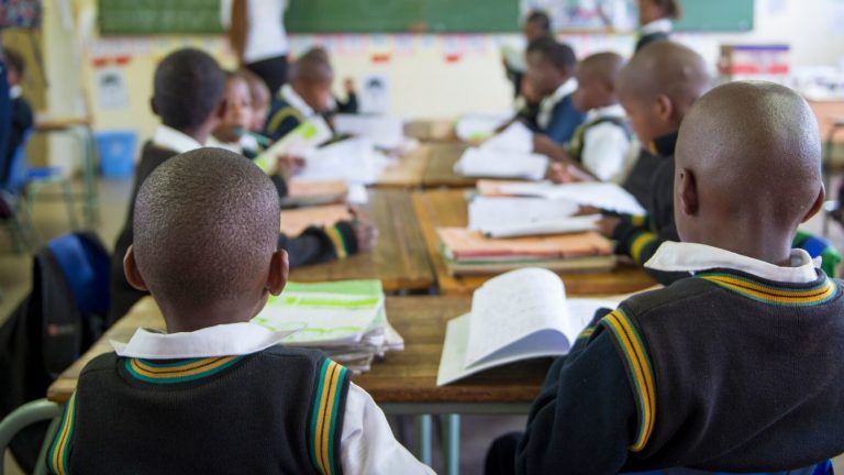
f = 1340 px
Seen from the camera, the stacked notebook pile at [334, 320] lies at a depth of 5.4 ft.
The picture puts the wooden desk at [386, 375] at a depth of 5.2 ft.
